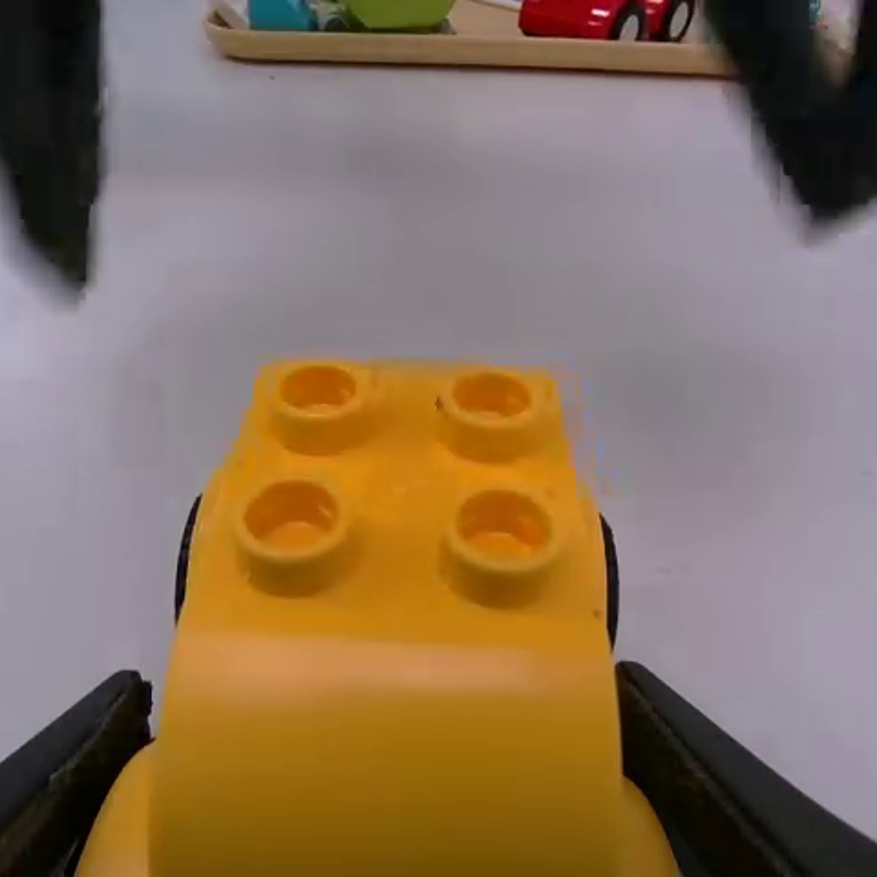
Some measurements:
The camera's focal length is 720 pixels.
Q1. Gripper-to-car at (580,26) alignment offset, please. Answer in inches. Answer in JSON. Positive means right and up.
A1. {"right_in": 4.0, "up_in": 4.2}

Q2. Which way should you move, and how far in each direction, so you point directly at the yellow block at (390,695) in inches? Answer in JSON. Use signs: + is right and up.
A2. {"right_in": 0.0, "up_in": 1.3}

Q3. how far do the fingers have to go forward to get to the car at (580,26)
Answer in inches. Answer in JSON.
A3. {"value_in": 13.3}

